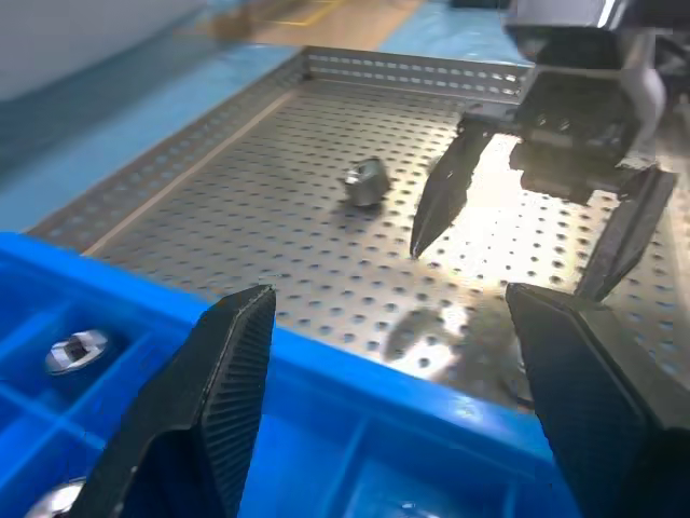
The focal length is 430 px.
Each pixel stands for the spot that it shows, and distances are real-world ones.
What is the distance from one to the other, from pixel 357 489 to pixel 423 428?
0.046m

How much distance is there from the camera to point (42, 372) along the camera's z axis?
0.694ft

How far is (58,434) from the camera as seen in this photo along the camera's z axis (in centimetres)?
17.0

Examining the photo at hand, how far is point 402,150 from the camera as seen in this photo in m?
0.403

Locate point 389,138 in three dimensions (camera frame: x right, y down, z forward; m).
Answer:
(0.046, -0.124, 0.423)

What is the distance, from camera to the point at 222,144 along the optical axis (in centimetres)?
42.8

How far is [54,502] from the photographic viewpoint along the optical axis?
156 mm

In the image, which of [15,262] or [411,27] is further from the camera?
[411,27]

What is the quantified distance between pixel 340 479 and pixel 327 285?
148mm

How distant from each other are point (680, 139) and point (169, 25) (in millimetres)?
779

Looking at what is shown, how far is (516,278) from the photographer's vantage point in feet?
0.900

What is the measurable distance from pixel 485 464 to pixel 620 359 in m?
0.096

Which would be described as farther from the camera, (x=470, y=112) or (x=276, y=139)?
(x=276, y=139)

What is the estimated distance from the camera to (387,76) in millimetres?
512

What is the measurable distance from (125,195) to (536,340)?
1.110 ft

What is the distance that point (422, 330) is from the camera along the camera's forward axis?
0.813 ft

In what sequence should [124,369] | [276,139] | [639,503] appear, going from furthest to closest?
[276,139]
[124,369]
[639,503]

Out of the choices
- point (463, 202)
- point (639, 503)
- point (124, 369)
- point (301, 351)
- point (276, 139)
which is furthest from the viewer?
point (276, 139)

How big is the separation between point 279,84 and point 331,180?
203 millimetres

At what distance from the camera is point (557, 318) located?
0.081 metres

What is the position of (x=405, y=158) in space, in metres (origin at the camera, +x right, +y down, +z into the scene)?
(0.058, -0.097, 0.393)

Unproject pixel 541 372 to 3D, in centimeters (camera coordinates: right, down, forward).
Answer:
(4.1, 2.3, 8.7)
